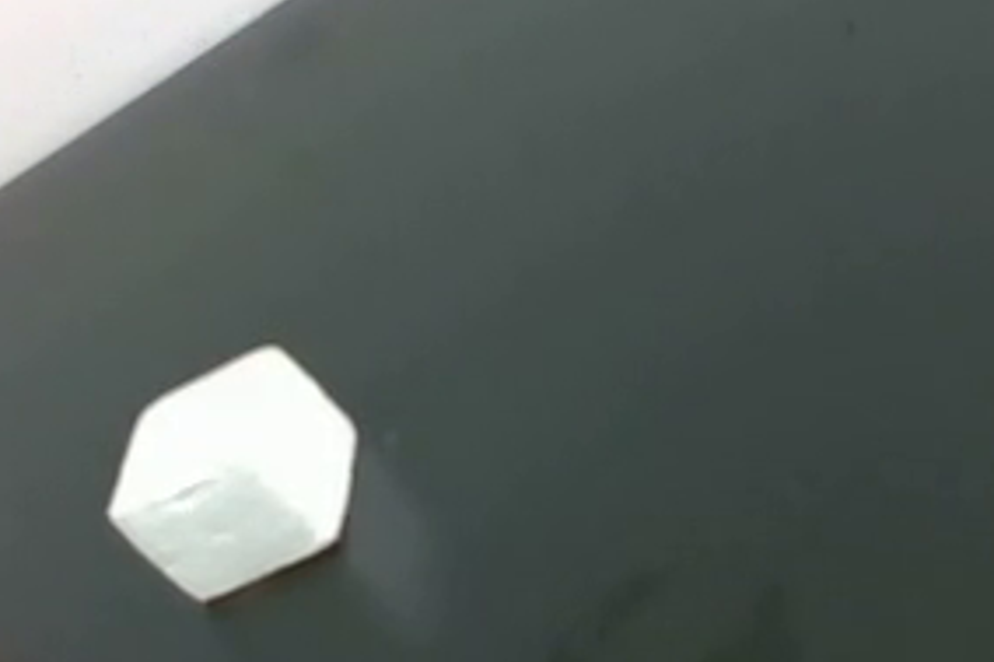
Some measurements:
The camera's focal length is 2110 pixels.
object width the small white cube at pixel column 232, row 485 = 0.048 meters.
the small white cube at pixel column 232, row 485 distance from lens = 0.387 meters.
